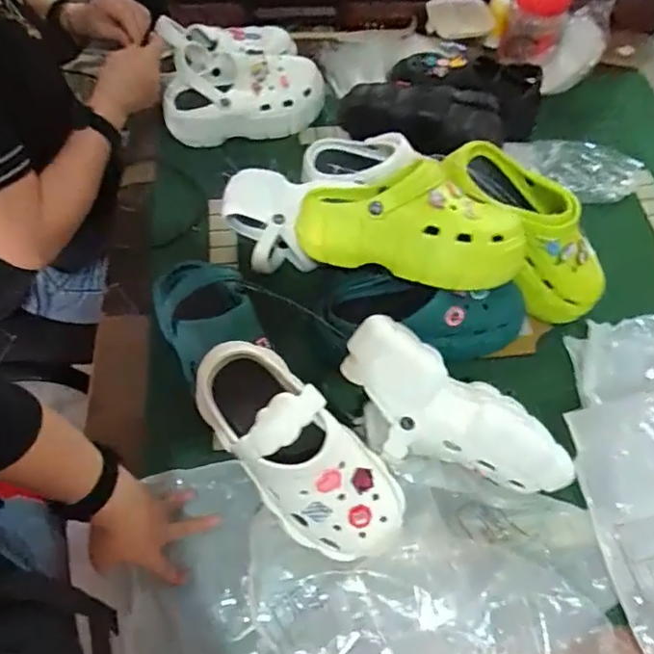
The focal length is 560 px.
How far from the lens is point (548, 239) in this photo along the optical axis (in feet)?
2.18

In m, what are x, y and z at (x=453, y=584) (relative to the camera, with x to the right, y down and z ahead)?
(0.126, 0.260, 0.566)

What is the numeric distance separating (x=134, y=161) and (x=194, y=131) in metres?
0.12

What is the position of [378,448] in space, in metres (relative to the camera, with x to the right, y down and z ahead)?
(0.054, 0.131, 0.602)

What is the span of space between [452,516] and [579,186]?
536 mm

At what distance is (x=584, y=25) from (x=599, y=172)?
268 millimetres

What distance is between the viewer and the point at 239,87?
85.5 cm

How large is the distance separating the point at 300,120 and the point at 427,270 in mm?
411

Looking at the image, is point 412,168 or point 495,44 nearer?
point 412,168

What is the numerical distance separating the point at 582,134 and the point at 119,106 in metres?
0.72

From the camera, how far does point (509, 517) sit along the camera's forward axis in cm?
62.8

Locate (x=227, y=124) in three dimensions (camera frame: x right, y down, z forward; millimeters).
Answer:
(-151, -304, 847)

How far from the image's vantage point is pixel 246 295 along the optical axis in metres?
0.64

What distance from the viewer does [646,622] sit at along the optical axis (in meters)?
0.56

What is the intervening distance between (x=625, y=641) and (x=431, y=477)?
0.24 m

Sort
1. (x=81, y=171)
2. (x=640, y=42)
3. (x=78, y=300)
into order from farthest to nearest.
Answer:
(x=640, y=42) → (x=78, y=300) → (x=81, y=171)

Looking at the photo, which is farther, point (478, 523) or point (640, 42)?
point (640, 42)

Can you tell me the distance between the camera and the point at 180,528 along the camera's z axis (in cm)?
58.8

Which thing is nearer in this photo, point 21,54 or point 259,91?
point 259,91

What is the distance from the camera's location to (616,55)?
1.03 meters

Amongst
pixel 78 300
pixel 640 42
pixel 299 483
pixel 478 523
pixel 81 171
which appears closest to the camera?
pixel 299 483

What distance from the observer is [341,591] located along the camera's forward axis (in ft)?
1.90

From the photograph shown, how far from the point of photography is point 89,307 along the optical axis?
93.5 centimetres
